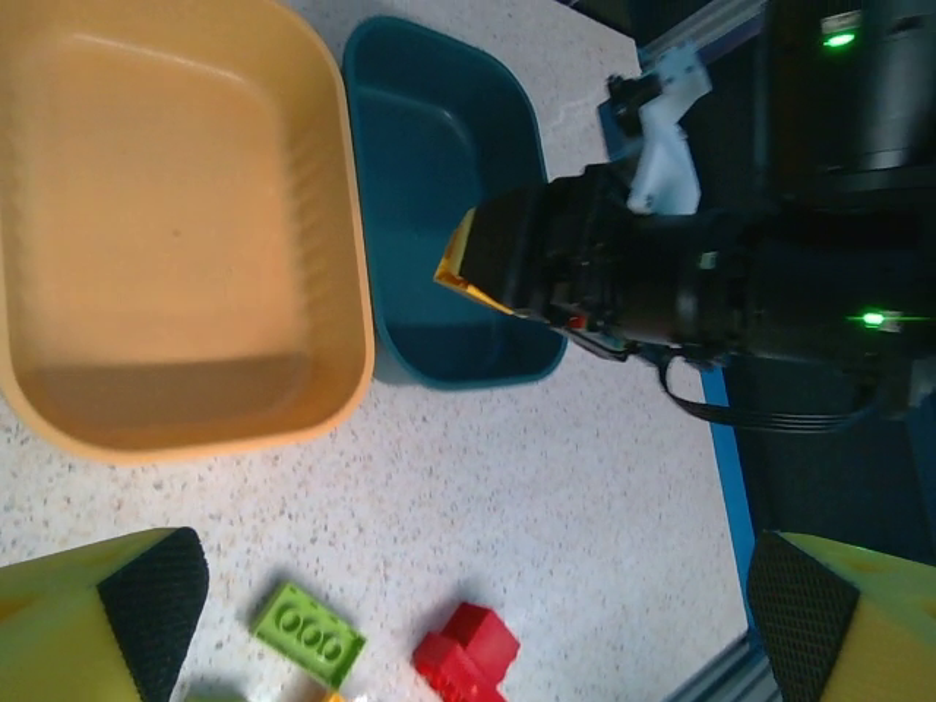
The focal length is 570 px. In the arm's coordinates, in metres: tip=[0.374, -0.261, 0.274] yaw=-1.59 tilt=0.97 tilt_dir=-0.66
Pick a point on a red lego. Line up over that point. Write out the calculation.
Red lego: at (468, 650)
Spot straight below the gripper: (141, 515)
Error right in the image ≈ 0.190 m
Error up in the image ≈ -0.083 m
Image right, in the arm's axes = (cos(yaw), sin(yaw)) = (cos(-1.59), sin(-1.59)) = (-0.019, -1.000)
Image up, in the arm's axes = (-sin(yaw), cos(yaw)) = (1.000, -0.019)
Move = error right × image right + error up × image up = 0.190 × (-0.019, -1.000) + (-0.083) × (1.000, -0.019) = (-0.087, -0.188) m
Goal = tip + move = (0.374, -0.261) + (-0.087, -0.188) = (0.287, -0.449) m
Length of the move = √((-0.087)² + (-0.188)²) = 0.207 m
Lined up already (within 0.02 m)? 0.207 ≥ 0.02, so no
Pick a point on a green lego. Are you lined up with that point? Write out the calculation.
Green lego: at (309, 633)
Spot straight below the gripper: (141, 515)
Error right in the image ≈ 0.093 m
Error up in the image ≈ -0.065 m
Image right, in the arm's axes = (cos(yaw), sin(yaw)) = (cos(-1.59), sin(-1.59)) = (-0.019, -1.000)
Image up, in the arm's axes = (-sin(yaw), cos(yaw)) = (1.000, -0.019)
Move = error right × image right + error up × image up = 0.093 × (-0.019, -1.000) + (-0.065) × (1.000, -0.019) = (-0.067, -0.092) m
Goal = tip + move = (0.374, -0.261) + (-0.067, -0.092) = (0.307, -0.353) m
Length of the move = √((-0.067)² + (-0.092)²) = 0.114 m
Lined up (within 0.02 m)? 0.114 ≥ 0.02, so no
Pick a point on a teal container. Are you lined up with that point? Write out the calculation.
Teal container: at (440, 176)
Spot straight below the gripper: (141, 515)
Error right in the image ≈ 0.176 m
Error up in the image ≈ 0.256 m
Image right, in the arm's axes = (cos(yaw), sin(yaw)) = (cos(-1.59), sin(-1.59)) = (-0.019, -1.000)
Image up, in the arm's axes = (-sin(yaw), cos(yaw)) = (1.000, -0.019)
Move = error right × image right + error up × image up = 0.176 × (-0.019, -1.000) + 0.256 × (1.000, -0.019) = (0.253, -0.181) m
Goal = tip + move = (0.374, -0.261) + (0.253, -0.181) = (0.627, -0.442) m
Length of the move = √(0.253² + (-0.181)²) = 0.311 m
Lined up (within 0.02 m)? 0.311 ≥ 0.02, so no
